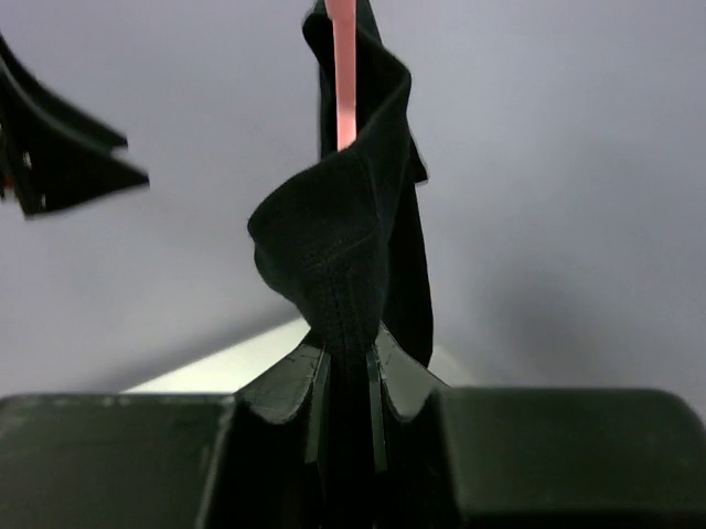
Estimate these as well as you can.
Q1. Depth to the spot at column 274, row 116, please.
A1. Around 731 mm.

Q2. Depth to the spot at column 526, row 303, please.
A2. Around 650 mm.

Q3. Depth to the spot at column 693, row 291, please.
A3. Around 442 mm.

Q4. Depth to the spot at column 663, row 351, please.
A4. Around 489 mm.

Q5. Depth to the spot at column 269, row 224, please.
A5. Around 131 mm.

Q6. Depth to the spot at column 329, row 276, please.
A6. Around 125 mm.

